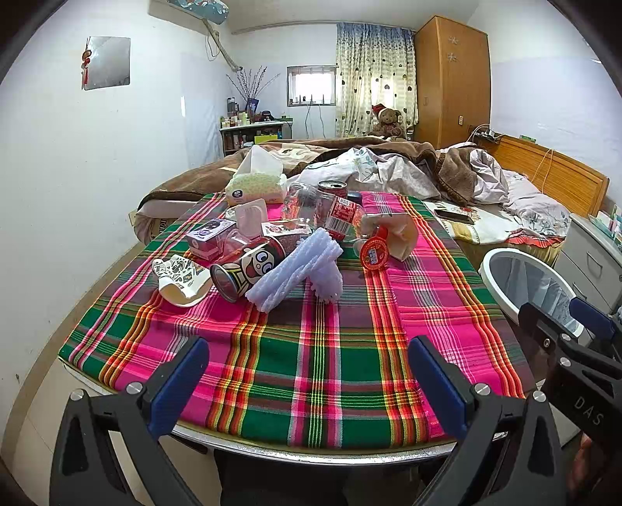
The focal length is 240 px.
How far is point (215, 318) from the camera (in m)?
0.25
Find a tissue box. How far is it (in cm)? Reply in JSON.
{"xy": [254, 183], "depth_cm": 50.5}
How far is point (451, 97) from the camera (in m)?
1.39
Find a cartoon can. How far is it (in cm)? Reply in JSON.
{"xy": [248, 269], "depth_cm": 26.1}
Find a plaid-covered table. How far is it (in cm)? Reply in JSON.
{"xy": [311, 350], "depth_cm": 21.3}
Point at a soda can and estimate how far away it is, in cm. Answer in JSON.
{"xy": [332, 189], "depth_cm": 35.5}
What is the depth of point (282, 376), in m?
0.19
